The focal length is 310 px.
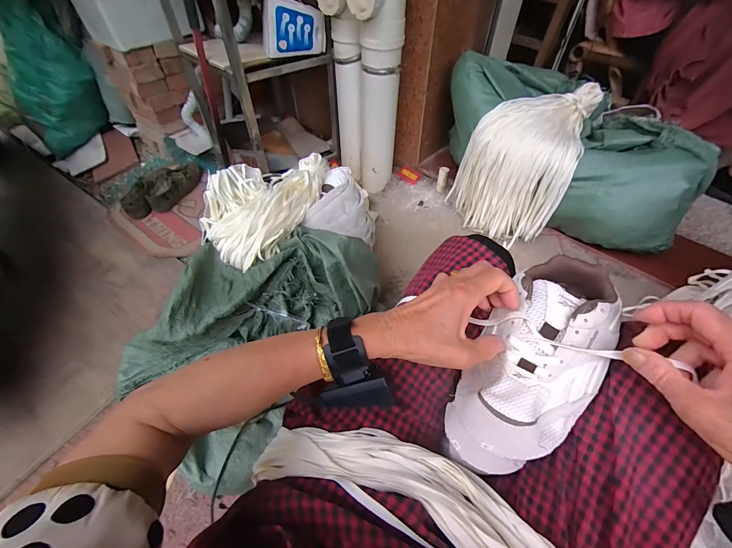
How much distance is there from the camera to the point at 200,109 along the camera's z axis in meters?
1.184

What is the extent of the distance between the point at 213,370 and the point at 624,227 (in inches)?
35.80

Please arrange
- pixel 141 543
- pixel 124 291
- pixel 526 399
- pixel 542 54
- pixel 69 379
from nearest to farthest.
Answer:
pixel 141 543 < pixel 526 399 < pixel 69 379 < pixel 124 291 < pixel 542 54

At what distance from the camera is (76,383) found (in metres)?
0.853

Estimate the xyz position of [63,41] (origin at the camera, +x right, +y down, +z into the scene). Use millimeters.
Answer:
(-1244, -959, 1285)

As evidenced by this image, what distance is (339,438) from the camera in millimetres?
326

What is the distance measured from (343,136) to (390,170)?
0.205m

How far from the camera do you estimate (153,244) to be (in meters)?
1.062

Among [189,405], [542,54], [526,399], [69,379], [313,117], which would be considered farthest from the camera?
[313,117]

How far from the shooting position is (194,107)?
119.1 centimetres

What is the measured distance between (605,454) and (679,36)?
116.5 centimetres

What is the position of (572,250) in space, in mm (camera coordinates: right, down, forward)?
(581, -67, 879)

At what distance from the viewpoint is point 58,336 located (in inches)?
30.98

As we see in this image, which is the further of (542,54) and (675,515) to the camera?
(542,54)

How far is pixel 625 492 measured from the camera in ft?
0.845

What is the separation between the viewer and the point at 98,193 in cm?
125.3

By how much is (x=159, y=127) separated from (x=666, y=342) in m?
1.646

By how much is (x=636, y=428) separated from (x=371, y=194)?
0.972m

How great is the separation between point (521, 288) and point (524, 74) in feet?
2.799

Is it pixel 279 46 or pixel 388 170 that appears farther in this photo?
pixel 388 170

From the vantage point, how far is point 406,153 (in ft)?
3.617

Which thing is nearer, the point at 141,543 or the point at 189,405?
the point at 141,543

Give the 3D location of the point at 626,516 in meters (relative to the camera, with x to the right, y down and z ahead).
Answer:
(0.211, 0.197, 0.253)
